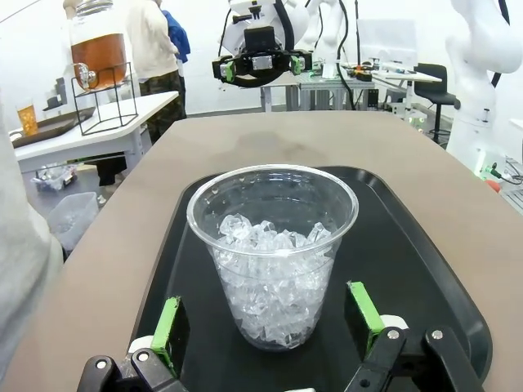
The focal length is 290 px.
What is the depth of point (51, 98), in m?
2.65
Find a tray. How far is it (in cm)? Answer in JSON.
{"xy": [386, 252], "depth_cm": 27.4}
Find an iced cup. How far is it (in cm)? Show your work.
Pixel: (271, 222)
Edge pixels: (233, 316), (289, 165)
Size in the image = sqrt((289 - 233)^2 + (316 - 165)^2) = 161 px
True size: about 10.7 cm
Depth = focal length * true size / size in the image = 290 * 10.7 / 161 = 19.3 cm
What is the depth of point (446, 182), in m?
0.39
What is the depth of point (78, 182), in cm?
234.3
